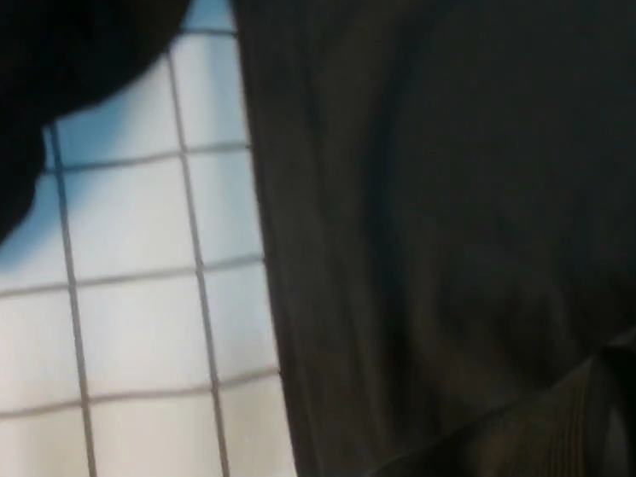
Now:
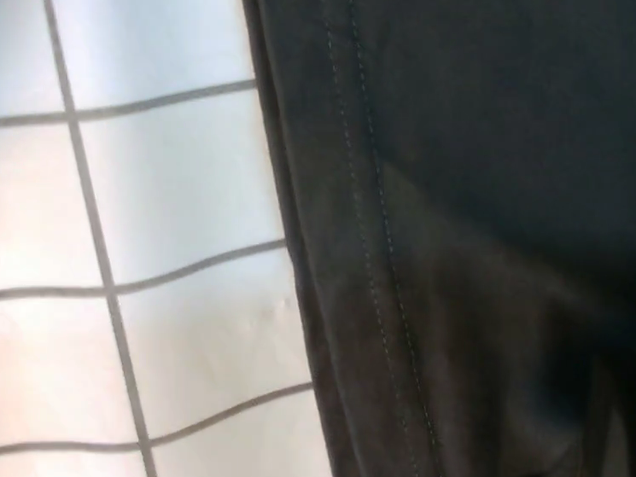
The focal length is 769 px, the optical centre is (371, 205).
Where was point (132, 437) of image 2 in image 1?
[207, 383]
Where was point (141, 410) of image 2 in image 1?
[215, 361]
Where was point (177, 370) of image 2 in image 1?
[238, 337]
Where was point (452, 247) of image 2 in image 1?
[427, 250]
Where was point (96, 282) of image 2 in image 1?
[189, 270]
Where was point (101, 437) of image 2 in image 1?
[184, 384]
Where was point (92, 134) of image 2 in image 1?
[193, 171]
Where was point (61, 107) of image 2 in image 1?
[175, 154]
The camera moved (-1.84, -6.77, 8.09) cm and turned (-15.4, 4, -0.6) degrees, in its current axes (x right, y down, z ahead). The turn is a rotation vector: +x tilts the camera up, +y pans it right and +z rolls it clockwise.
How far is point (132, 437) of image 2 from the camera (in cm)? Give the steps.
In image 1: (207, 383)
Lens distortion: small
With the camera's turn undone = (207, 383) rotated by (15.4, -4, 0.6) degrees = (154, 172)
Disparity in y = 172 - 437 = -265 px
Pixels from centre = 172 - 205 = -33 px
Depth = (focal length * move down - pixels from centre * move ahead) / disparity = (769 * (-6.77) - (-33) * 8.09) / (-265) = (-5206.13 - (-266.97)) / (-265) = -4939.16 / (-265) = 18.6 cm
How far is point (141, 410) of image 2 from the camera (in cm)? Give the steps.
In image 1: (215, 361)
Lens distortion: small
With the camera's turn undone = (215, 361) rotated by (15.4, -4, 0.6) degrees = (161, 151)
Disparity in y = 151 - 410 = -259 px
Pixels from centre = 151 - 205 = -54 px
Depth = (focal length * move down - pixels from centre * move ahead) / disparity = (769 * (-6.77) - (-54) * 8.09) / (-259) = (-5206.13 - (-436.86)) / (-259) = -4769.27 / (-259) = 18.4 cm
